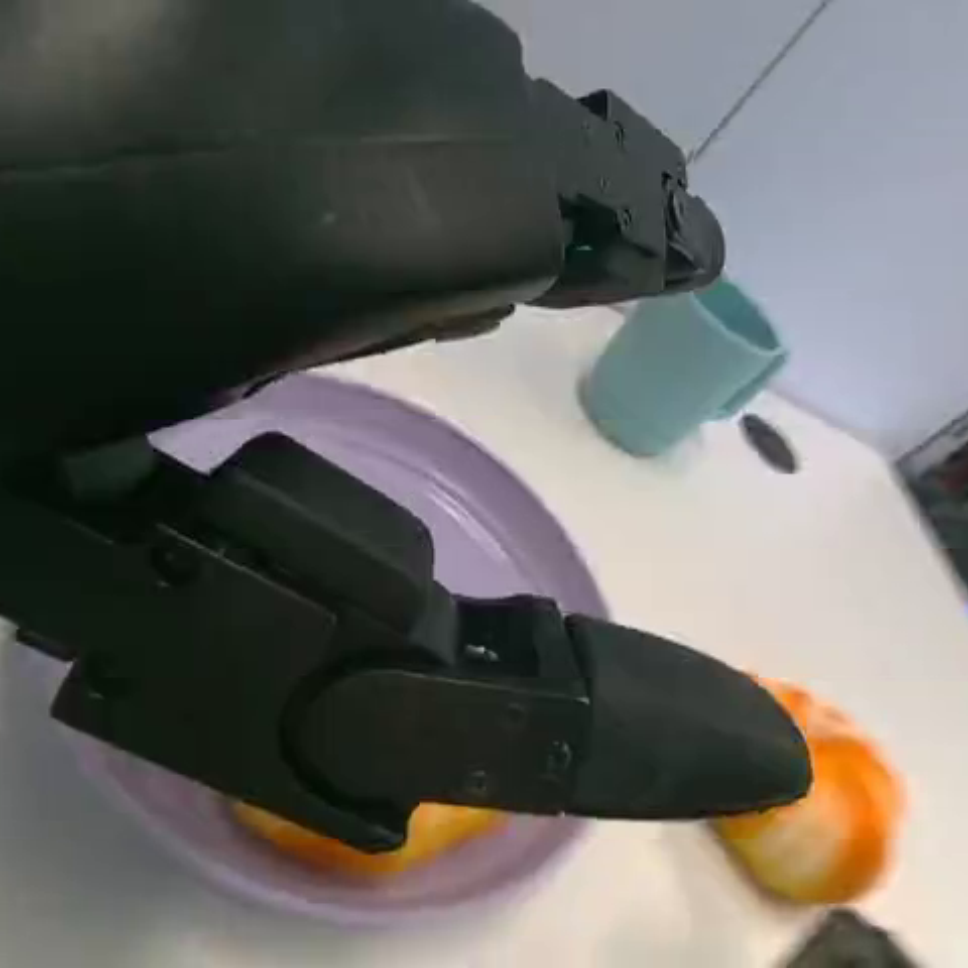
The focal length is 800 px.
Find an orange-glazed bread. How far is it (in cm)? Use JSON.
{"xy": [817, 848], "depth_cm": 29.6}
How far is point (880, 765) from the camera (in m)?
0.330
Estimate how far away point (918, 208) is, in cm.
53.0
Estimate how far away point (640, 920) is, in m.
0.277
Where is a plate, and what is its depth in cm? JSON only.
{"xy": [499, 543], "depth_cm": 34.3}
